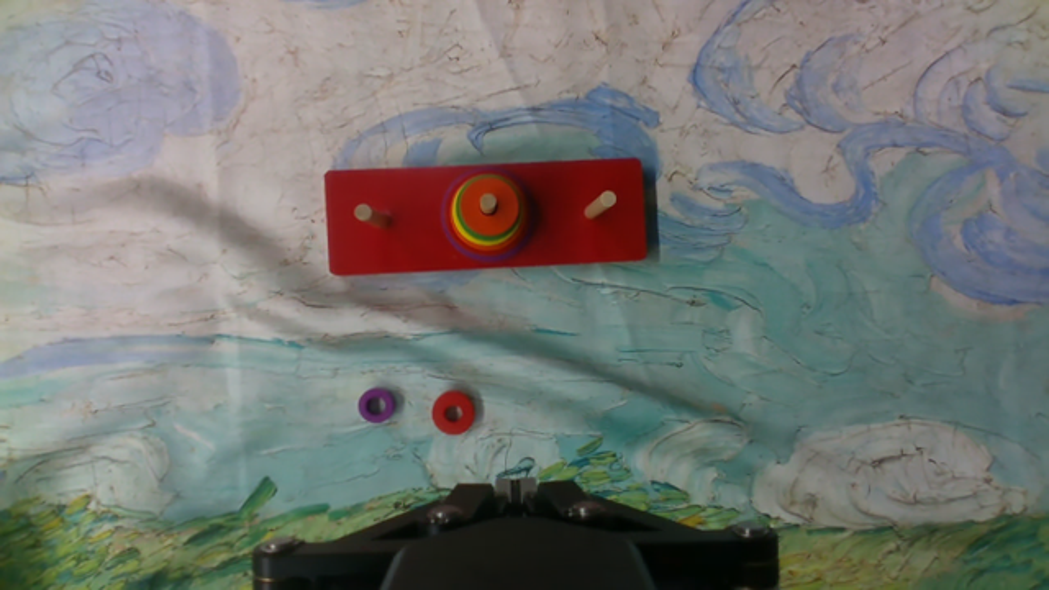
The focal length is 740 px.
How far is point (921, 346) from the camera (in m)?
0.440
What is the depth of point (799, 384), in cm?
43.5
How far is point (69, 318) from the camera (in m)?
0.413
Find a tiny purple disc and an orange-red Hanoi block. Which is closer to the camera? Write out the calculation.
Tiny purple disc: at (377, 395), depth ≈ 41.9 cm
Orange-red Hanoi block: at (497, 215), depth ≈ 37.2 cm
Compare the depths: 37.2 < 41.9
Closer to the camera: orange-red Hanoi block
